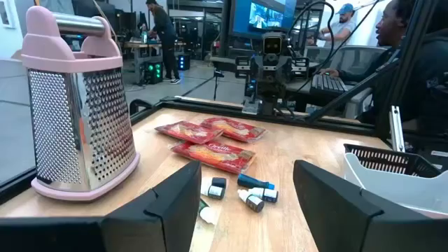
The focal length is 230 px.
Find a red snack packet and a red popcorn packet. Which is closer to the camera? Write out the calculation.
Red snack packet: pixel (225, 157), depth ≈ 47.0 cm
Red popcorn packet: pixel (240, 131), depth ≈ 61.6 cm
Depths: 47.0 < 61.6
Closer: red snack packet
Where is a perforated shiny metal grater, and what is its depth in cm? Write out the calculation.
Pixel: (87, 157)
Edges: (73, 15), (87, 200)
Apparent span = √((87 − 73)² + (200 − 15)²) = 186 px
Physical span ≈ 25.5 cm
Depth = focal length × physical span ÷ apparent span = 230 × 25.5 ÷ 186 = 31.5 cm
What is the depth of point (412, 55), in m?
0.611
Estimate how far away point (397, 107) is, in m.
0.664
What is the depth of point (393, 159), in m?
0.495
